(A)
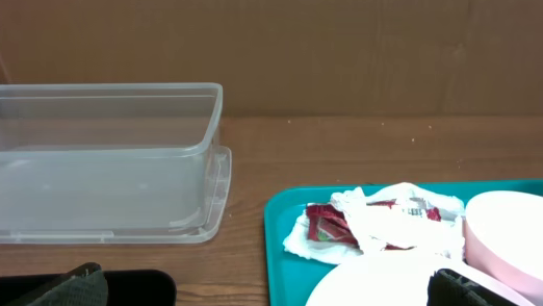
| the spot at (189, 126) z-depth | 463 millimeters. |
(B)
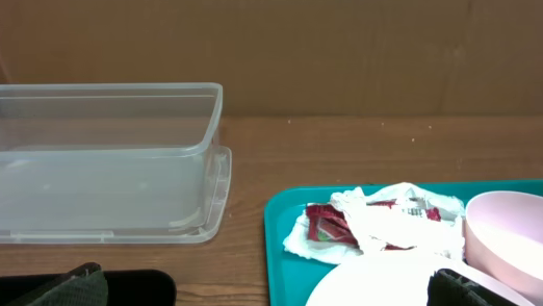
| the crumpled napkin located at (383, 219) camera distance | 319 millimeters. |
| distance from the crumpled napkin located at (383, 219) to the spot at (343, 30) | 347 millimeters. |
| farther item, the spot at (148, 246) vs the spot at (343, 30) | The spot at (343, 30). |
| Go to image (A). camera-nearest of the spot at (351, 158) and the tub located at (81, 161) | The tub located at (81, 161). |
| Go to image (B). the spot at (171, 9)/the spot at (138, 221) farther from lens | The spot at (171, 9). |
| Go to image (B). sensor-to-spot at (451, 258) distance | 285 millimeters. |
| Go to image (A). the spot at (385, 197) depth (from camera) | 355 millimeters. |
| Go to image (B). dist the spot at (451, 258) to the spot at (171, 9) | 506 millimeters. |
